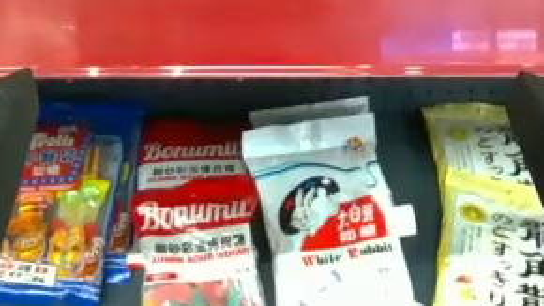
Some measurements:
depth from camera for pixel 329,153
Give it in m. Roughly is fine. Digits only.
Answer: 0.64
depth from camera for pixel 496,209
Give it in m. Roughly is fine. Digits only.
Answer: 0.65
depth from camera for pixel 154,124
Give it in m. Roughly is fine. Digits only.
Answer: 0.71
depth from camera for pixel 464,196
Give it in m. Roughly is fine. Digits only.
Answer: 0.66
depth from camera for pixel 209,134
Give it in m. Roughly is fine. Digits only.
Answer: 0.70
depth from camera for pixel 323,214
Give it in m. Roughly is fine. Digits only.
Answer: 0.61
